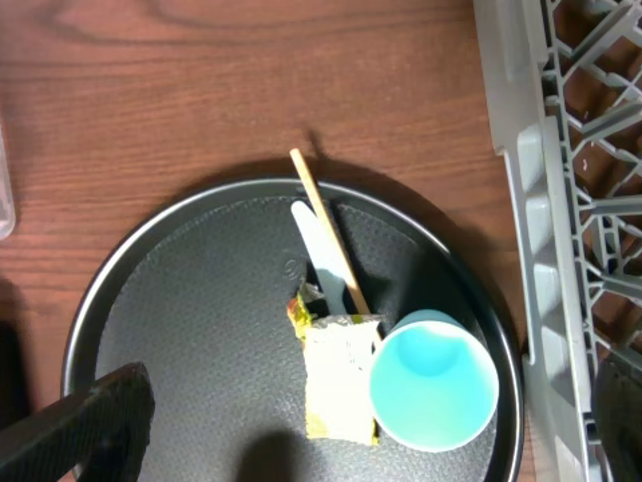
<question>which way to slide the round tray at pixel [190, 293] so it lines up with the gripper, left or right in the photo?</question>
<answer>right</answer>
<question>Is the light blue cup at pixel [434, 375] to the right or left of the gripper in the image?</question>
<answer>right</answer>
